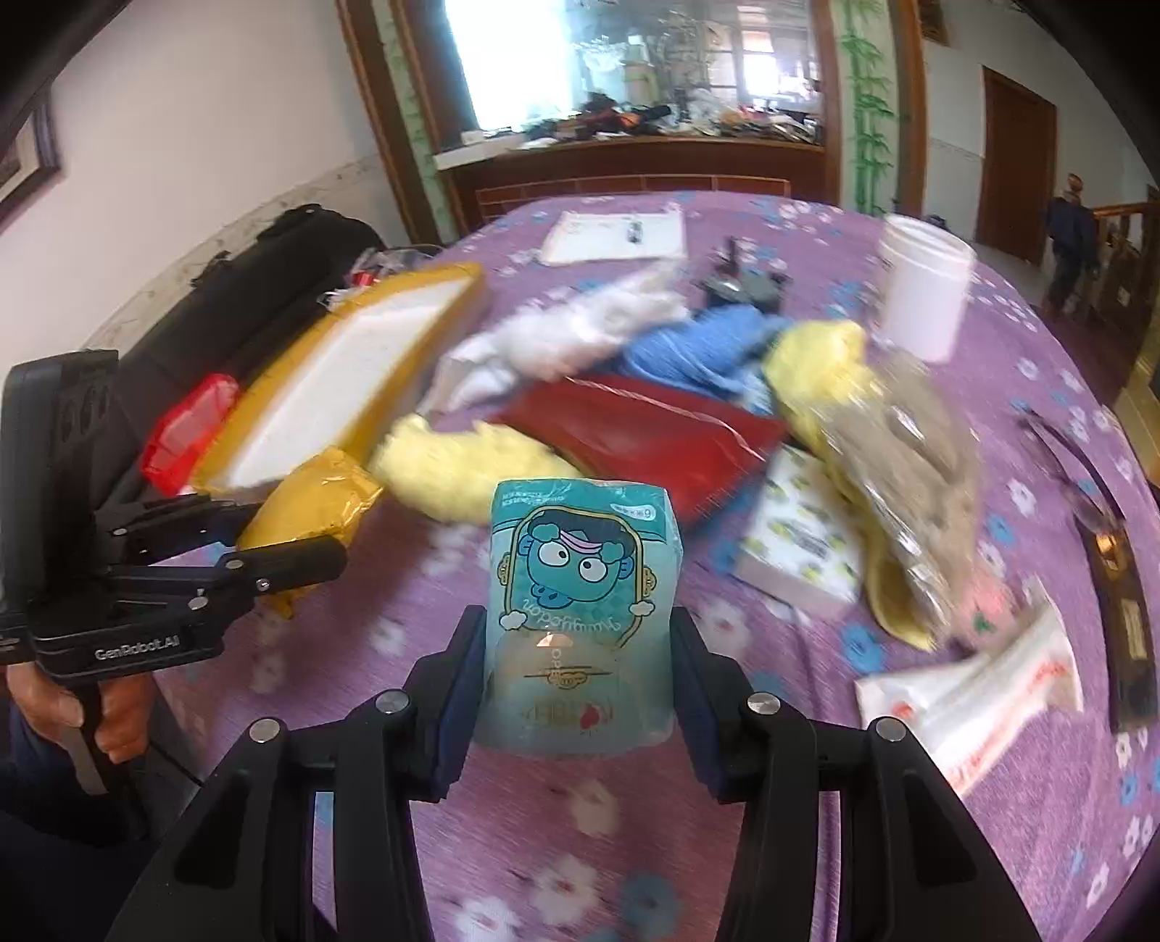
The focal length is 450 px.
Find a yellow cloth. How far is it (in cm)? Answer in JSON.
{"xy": [449, 475], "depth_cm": 21.7}
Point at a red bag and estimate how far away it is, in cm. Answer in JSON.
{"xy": [694, 446], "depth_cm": 18.5}
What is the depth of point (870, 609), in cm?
16.7
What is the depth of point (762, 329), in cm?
22.3
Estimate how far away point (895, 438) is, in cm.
14.4
